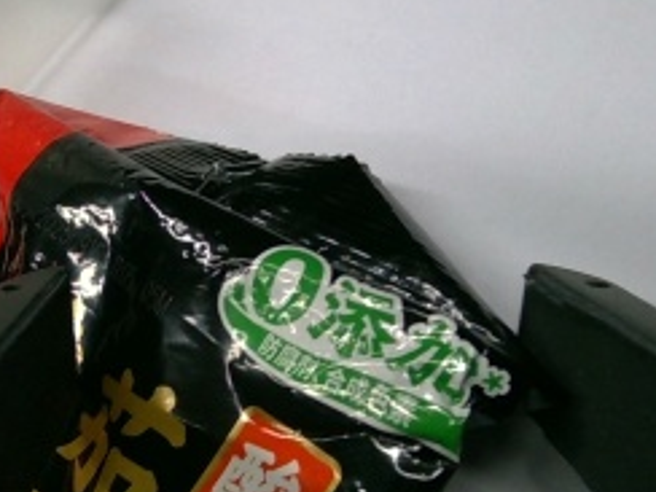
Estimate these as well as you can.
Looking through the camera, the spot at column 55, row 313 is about 2.9 in away.
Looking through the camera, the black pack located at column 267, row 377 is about 3.3 in away.
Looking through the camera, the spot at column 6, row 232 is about 4.4 in away.
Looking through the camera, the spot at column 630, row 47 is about 5.6 in away.
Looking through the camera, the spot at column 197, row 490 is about 3.1 in away.
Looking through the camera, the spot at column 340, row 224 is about 3.9 in away.
